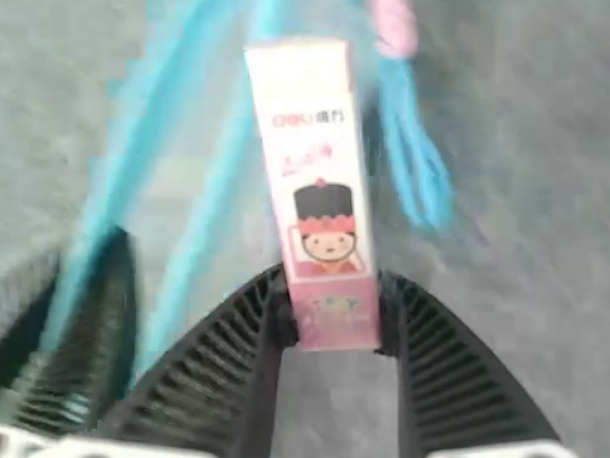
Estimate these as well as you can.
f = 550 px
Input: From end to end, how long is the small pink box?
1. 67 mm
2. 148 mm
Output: 1.
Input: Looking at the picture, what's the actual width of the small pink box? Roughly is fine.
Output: 20 mm
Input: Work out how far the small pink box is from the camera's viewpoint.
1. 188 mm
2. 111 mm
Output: 2.
